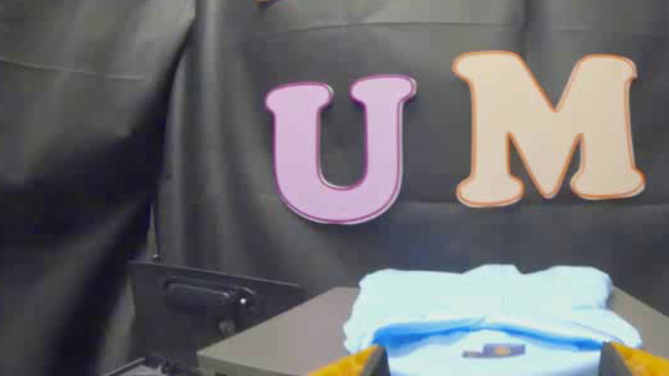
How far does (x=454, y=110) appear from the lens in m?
0.638

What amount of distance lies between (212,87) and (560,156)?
672 millimetres

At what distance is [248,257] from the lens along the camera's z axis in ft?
2.536

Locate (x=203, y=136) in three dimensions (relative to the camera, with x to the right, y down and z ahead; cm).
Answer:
(-27.1, -11.2, 80.4)

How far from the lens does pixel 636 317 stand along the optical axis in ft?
0.882

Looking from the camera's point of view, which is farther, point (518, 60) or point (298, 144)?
point (298, 144)

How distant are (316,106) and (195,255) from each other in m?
0.400

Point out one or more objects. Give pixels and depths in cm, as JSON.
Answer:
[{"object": "folded light blue garment", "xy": [490, 327], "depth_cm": 25.6}]

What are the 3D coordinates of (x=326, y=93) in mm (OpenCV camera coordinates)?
(-22, -189, 725)

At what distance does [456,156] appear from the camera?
63.4cm

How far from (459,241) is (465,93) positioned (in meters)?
0.277

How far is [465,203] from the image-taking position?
62.3 centimetres

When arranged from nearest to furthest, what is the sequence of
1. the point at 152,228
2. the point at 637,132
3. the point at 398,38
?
the point at 637,132 → the point at 398,38 → the point at 152,228

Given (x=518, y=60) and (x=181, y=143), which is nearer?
(x=518, y=60)

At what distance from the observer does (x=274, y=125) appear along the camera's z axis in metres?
0.762

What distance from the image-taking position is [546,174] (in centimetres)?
57.7

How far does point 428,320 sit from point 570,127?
0.479 m

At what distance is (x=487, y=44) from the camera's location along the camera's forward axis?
631mm
